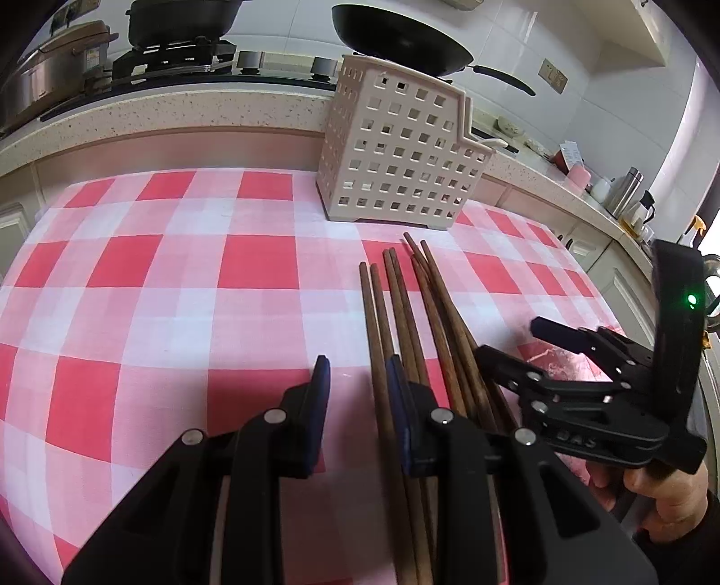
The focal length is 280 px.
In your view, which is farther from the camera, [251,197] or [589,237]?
[589,237]

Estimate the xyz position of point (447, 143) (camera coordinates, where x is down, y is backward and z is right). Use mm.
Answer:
(-131, -204, 75)

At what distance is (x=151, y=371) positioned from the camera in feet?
0.380

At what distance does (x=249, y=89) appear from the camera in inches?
7.94

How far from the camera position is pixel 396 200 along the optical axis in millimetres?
244

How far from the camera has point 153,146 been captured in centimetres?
21.3

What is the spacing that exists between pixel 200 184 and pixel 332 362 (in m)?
0.228

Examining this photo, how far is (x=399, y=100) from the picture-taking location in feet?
0.547

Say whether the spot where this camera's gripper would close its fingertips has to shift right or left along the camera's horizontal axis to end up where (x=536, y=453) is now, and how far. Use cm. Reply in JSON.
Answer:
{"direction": "right", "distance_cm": 4.9}

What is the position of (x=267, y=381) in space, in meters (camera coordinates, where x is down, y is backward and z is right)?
(0.045, -0.136, -0.048)

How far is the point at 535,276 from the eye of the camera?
0.976 feet

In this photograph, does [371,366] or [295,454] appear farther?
[371,366]

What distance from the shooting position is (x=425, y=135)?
0.650ft

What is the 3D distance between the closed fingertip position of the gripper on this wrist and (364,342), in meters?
0.039

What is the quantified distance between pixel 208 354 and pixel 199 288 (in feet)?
0.163

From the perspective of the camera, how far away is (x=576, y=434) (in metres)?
0.087

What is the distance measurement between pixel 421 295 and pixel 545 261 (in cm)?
26.4

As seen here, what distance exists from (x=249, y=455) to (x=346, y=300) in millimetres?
137

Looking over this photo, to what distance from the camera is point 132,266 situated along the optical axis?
0.153m

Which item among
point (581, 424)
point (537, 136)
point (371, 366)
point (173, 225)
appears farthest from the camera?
point (537, 136)

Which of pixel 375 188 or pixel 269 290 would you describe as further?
pixel 375 188

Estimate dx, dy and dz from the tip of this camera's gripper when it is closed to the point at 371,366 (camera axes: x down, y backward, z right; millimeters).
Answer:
(6, -28, 7)

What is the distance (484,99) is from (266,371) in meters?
1.101

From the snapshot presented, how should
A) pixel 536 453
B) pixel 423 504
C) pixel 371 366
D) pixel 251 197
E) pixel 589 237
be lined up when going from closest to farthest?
pixel 536 453
pixel 423 504
pixel 371 366
pixel 251 197
pixel 589 237

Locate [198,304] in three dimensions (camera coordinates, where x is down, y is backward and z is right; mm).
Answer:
(5, -153, -100)

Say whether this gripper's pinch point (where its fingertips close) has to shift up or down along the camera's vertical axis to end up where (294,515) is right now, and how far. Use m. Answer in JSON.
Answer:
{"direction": "down", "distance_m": 0.064}

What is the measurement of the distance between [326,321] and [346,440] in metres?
0.074
